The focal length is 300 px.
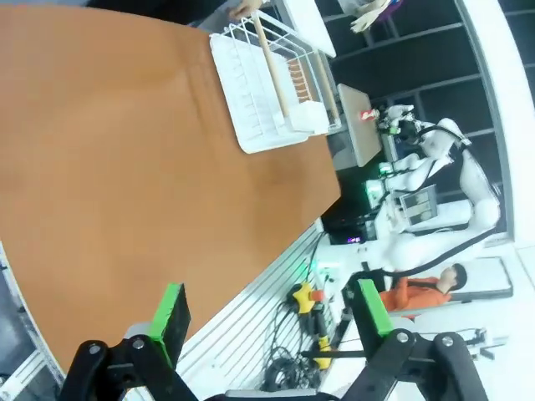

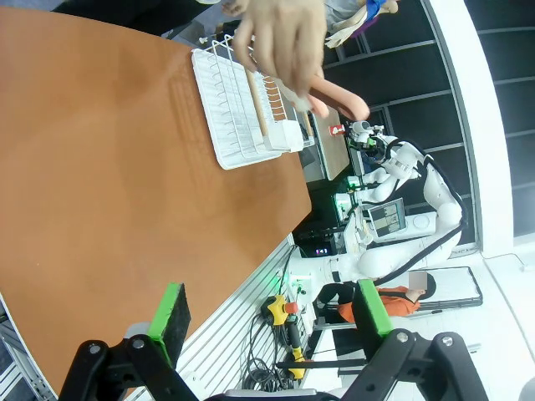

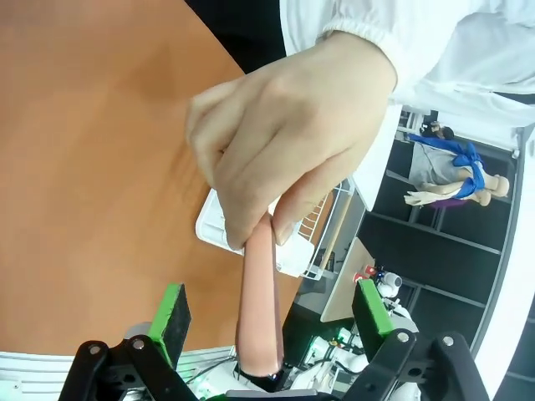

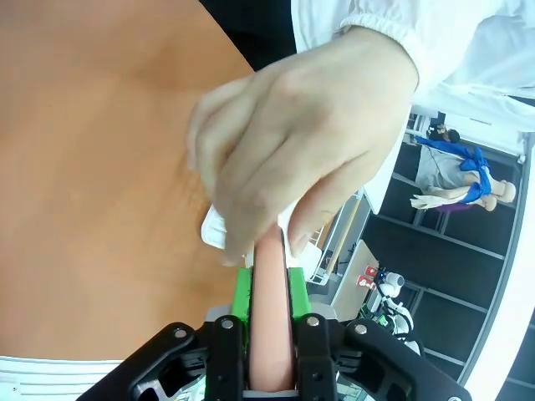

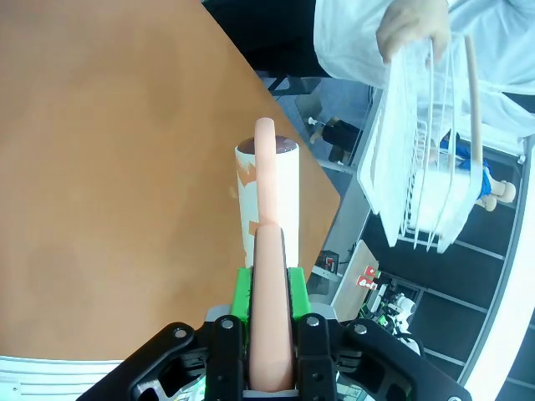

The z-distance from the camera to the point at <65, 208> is 0.324 meters.
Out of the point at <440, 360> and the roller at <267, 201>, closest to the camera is the roller at <267, 201>.
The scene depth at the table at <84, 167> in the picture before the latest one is 0.333 meters.
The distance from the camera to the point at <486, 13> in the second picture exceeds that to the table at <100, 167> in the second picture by 2.814 meters.
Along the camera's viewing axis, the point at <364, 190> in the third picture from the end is 1.352 meters out.
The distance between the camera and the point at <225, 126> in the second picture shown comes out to 0.746 meters.
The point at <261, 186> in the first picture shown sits 0.743 meters from the camera.
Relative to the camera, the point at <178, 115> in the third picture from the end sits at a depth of 0.461 meters.
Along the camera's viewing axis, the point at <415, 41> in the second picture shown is 3.980 meters out.
